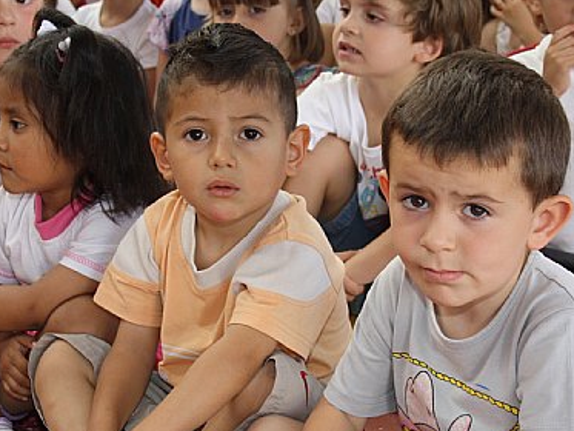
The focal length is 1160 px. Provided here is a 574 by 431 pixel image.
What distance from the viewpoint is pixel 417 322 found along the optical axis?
138 cm

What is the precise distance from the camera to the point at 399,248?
1288 millimetres

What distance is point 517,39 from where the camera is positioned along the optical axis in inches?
131

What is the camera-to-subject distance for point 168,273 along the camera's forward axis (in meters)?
1.69

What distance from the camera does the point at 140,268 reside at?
5.66ft

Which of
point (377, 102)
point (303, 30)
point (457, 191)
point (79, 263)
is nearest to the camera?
point (457, 191)

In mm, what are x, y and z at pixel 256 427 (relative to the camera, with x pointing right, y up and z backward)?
(-40, -274, -1503)

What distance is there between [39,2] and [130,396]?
41.9 inches

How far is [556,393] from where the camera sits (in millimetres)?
1229

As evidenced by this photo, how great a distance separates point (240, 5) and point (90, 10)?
1215mm

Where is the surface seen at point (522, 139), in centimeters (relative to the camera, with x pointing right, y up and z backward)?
(25, 8, -126)

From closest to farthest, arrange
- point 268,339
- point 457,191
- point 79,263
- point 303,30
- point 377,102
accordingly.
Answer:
1. point 457,191
2. point 268,339
3. point 79,263
4. point 377,102
5. point 303,30

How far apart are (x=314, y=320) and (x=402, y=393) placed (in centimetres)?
23

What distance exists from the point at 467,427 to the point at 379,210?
39.6 inches

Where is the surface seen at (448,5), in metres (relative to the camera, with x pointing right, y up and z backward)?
(0.32, 0.42, -2.31)

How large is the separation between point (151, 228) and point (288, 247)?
24 centimetres

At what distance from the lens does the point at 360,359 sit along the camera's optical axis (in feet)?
4.68

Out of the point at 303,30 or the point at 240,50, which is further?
the point at 303,30

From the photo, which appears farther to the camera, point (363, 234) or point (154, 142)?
point (363, 234)

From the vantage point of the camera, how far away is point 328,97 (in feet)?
7.81

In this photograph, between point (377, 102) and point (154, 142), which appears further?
point (377, 102)

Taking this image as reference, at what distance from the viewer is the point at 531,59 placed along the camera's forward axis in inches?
91.2

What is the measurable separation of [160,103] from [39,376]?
450 mm
